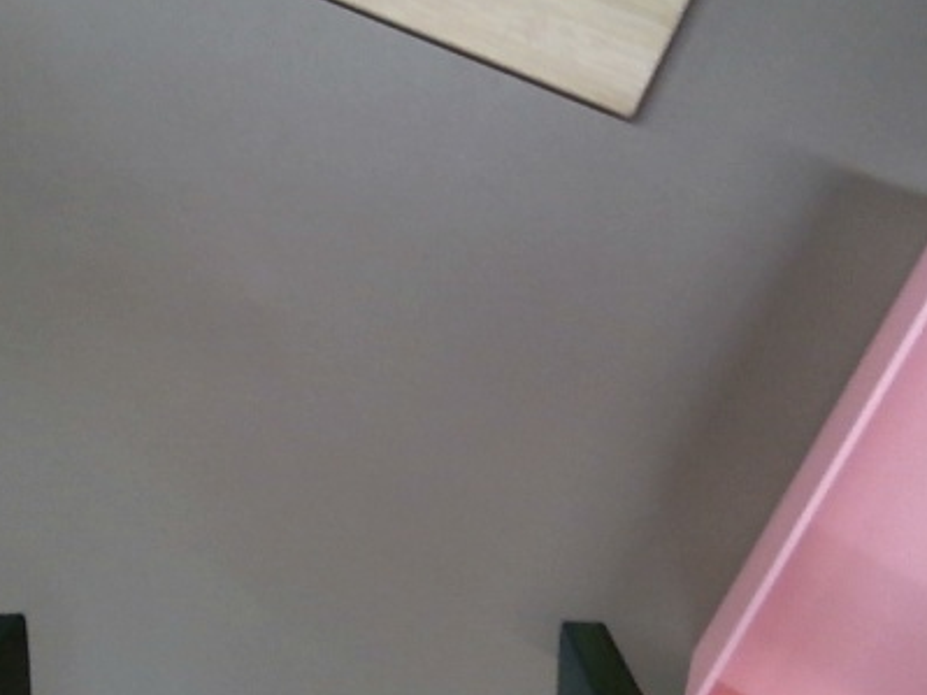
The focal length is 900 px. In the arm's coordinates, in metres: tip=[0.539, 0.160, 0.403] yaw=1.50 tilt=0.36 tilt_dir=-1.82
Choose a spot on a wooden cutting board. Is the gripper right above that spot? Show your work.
Wooden cutting board: pixel (591, 33)
Going straight down, the gripper lands at: (570, 373)
Offset right in the picture ≈ 0.013 m
Offset up in the picture ≈ 0.198 m
Picture right, in the arm's axes = (cos(yaw), sin(yaw)) = (cos(1.50), sin(1.50)) = (0.071, 0.997)
Picture up, in the arm's axes = (-sin(yaw), cos(yaw)) = (-0.997, 0.071)
Move = offset right × picture right + offset up × picture up = 0.013 × (0.071, 0.997) + 0.198 × (-0.997, 0.071) = (-0.196, 0.027) m
New position = tip + move = (0.539, 0.160) + (-0.196, 0.027) = (0.343, 0.187) m
Length of the move = √((-0.196)² + 0.027²) = 0.198 m
Lined up (within 0.02 m)? 0.198 ≥ 0.02, so no
